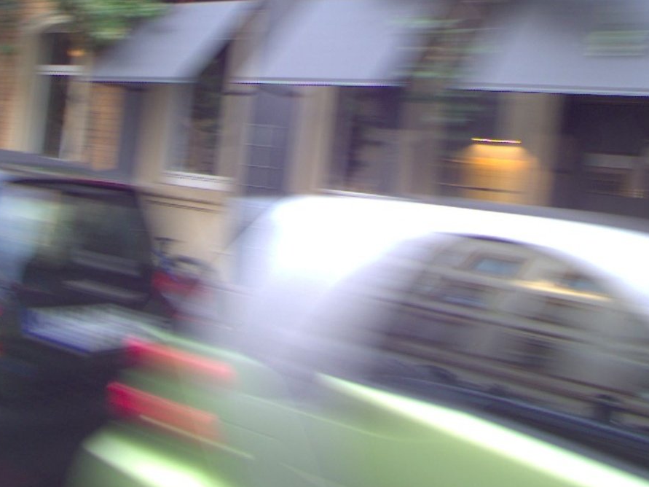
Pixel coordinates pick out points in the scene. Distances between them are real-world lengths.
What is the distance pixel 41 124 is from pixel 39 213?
25.4 feet

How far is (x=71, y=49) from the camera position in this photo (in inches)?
402

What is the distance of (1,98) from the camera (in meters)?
9.86

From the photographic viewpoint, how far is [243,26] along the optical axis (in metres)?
7.76

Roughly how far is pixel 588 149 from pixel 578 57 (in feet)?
4.78

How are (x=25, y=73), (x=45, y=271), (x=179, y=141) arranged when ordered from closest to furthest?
(x=45, y=271)
(x=179, y=141)
(x=25, y=73)

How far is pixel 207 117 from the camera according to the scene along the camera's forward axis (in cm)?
968

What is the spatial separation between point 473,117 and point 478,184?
1.90ft

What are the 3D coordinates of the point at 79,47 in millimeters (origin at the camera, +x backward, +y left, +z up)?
(-8534, 2922, 2253)

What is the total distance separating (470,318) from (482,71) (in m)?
3.20

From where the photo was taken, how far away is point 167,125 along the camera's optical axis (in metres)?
8.46

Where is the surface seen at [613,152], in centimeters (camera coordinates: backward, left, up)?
(-634, -258, 79)

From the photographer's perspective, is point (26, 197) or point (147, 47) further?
point (147, 47)

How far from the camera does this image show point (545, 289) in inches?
65.2

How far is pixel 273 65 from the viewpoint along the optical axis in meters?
6.50

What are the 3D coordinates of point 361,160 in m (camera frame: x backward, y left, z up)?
(-12.80, -0.67, 1.45)

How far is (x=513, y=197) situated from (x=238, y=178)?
3000 millimetres

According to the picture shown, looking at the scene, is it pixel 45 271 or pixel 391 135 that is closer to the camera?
pixel 45 271

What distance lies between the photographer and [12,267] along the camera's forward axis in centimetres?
281

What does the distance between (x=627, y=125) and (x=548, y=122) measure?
0.81m

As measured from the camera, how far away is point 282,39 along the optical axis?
7387mm

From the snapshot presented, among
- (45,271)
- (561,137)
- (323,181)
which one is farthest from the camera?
(323,181)

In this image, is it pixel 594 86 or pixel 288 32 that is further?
pixel 288 32
